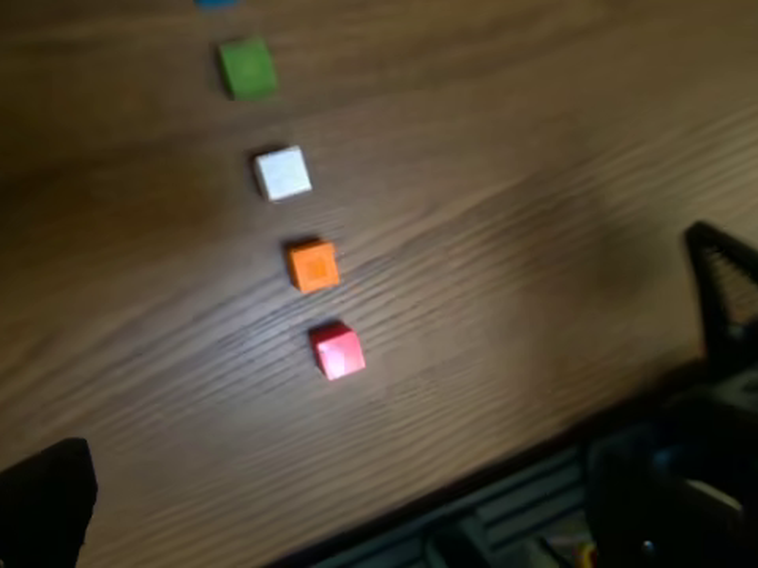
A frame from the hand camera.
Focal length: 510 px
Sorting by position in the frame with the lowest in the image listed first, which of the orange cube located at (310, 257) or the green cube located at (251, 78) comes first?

the orange cube

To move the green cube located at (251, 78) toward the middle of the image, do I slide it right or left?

right

